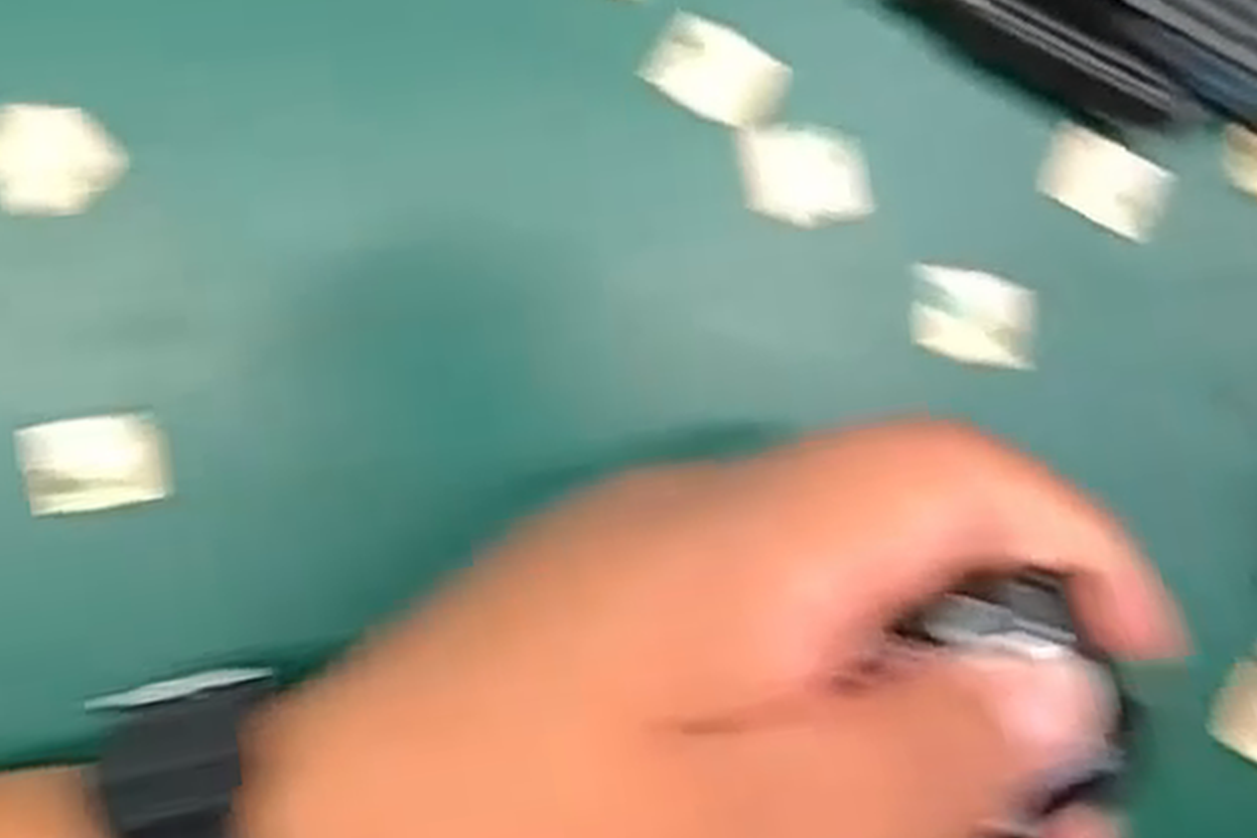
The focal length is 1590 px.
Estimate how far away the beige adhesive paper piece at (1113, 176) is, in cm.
29.8
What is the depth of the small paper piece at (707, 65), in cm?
29.2
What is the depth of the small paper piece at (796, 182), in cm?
29.3
